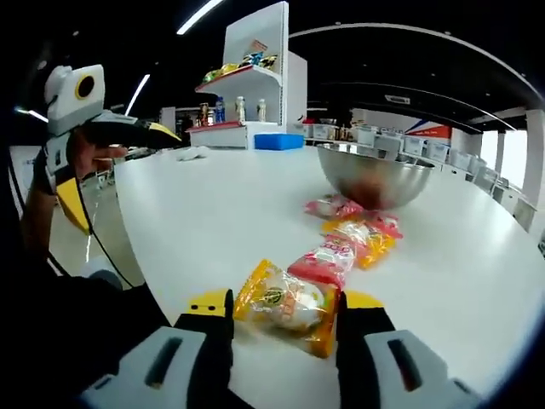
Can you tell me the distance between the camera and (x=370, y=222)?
0.19 metres

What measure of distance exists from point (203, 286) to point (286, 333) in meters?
0.07

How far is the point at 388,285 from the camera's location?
121 millimetres

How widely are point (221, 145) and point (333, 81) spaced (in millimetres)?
5039

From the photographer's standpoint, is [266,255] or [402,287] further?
[266,255]

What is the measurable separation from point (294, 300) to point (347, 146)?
0.32m

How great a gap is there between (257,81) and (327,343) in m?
1.36

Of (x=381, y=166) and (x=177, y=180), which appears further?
(x=177, y=180)

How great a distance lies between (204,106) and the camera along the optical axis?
3.936ft

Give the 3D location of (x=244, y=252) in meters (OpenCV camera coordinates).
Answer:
(-0.035, 0.046, 0.168)

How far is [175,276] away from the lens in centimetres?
13.0

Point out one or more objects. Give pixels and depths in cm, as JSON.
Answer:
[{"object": "tabletop", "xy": [213, 221], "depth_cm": 22.1}, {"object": "steel bowl", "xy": [374, 175], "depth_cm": 18.7}]

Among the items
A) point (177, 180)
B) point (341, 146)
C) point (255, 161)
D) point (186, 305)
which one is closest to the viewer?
point (186, 305)

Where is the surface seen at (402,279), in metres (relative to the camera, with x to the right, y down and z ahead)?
(0.110, 0.067, 0.125)

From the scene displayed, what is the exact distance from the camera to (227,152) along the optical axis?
0.92 metres

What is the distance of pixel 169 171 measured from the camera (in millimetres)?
523

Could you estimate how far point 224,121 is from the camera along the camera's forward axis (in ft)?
3.67

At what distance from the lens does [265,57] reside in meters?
0.96
